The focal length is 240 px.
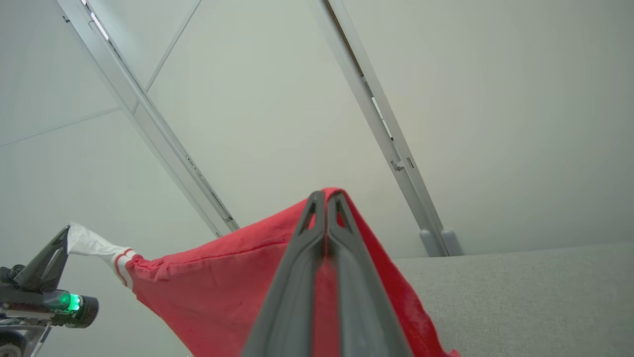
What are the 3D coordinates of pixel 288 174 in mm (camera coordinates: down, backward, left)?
(-14, -964, 110)

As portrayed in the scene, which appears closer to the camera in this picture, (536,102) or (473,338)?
(473,338)

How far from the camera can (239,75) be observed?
2.823 ft

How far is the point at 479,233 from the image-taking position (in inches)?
27.47

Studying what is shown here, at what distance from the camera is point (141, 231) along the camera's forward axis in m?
1.123

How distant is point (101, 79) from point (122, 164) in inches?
17.04

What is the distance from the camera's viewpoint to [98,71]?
1.140 meters

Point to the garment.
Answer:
(223,277)

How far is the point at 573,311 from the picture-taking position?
0.293m

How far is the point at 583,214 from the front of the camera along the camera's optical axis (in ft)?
1.813

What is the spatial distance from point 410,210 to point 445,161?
19.9cm

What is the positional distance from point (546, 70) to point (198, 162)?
4.248 ft

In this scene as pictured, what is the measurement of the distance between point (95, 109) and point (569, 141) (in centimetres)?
170.0

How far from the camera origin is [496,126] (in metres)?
0.564

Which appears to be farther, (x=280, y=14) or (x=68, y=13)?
(x=68, y=13)

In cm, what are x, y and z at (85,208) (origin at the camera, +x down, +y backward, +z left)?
(12.9, -100.5, 98.1)

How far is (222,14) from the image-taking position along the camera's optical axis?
776mm

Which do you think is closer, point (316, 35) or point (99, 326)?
point (316, 35)
